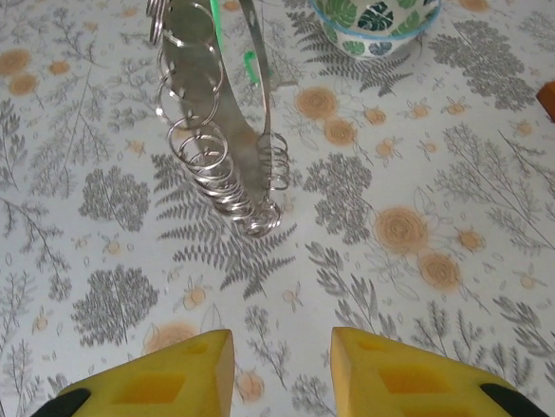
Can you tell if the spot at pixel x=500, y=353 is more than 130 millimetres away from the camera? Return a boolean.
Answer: True
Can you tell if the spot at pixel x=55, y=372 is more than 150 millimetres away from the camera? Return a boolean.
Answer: True
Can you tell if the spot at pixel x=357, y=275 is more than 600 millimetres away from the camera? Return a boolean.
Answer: False
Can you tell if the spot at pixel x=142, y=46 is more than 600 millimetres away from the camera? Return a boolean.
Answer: False
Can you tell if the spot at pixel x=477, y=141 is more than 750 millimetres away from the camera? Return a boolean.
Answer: False
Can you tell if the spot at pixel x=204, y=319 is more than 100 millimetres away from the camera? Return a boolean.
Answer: True
